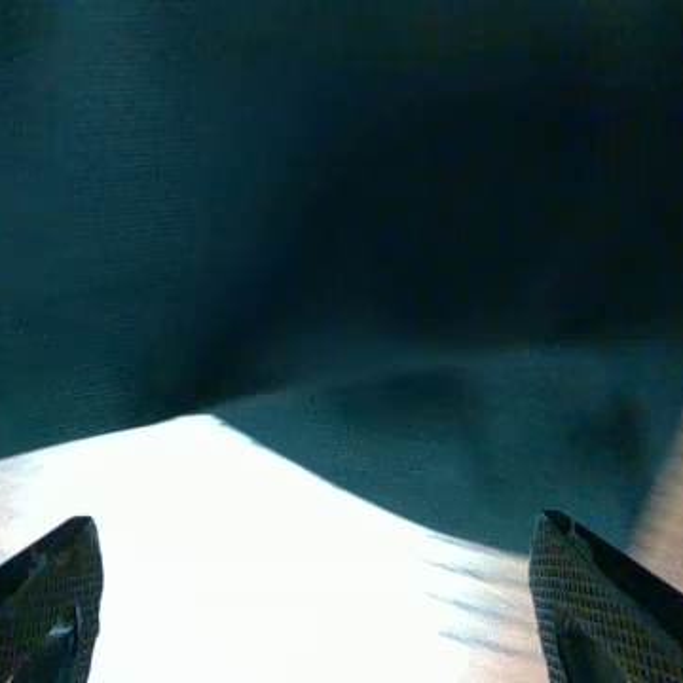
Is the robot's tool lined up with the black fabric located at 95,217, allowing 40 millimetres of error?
No

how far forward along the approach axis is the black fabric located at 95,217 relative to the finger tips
2.9 inches

